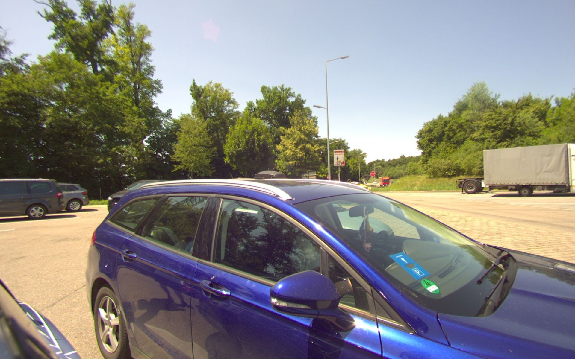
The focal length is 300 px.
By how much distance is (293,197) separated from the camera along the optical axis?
8.21 ft

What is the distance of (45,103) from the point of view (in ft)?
87.6

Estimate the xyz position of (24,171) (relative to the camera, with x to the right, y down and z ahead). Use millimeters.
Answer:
(-18214, -502, 21048)

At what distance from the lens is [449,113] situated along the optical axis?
4938cm

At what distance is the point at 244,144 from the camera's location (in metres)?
34.1

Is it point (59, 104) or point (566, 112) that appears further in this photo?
point (566, 112)

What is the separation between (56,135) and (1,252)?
21466 millimetres

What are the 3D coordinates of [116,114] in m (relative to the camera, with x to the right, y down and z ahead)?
(-16.38, -6.10, 29.29)

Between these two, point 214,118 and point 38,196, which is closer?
point 38,196

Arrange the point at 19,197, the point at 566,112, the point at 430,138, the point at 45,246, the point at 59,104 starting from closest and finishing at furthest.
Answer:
the point at 45,246
the point at 19,197
the point at 59,104
the point at 566,112
the point at 430,138

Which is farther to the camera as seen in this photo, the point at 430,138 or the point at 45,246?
the point at 430,138

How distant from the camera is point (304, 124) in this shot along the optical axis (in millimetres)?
24935

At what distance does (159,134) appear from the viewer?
125 feet

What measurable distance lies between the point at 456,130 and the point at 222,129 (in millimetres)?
37194

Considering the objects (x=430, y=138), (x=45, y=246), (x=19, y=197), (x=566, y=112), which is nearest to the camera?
(x=45, y=246)

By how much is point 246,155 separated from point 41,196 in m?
23.0

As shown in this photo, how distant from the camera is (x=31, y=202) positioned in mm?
12528

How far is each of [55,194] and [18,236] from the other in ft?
17.0

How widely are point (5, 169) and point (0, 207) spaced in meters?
11.9

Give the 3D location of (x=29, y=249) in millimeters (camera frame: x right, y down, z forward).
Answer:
(-5873, 1596, 6932)

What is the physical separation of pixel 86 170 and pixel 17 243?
23579 millimetres

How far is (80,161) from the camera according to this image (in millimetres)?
24689

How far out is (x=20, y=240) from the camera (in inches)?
320
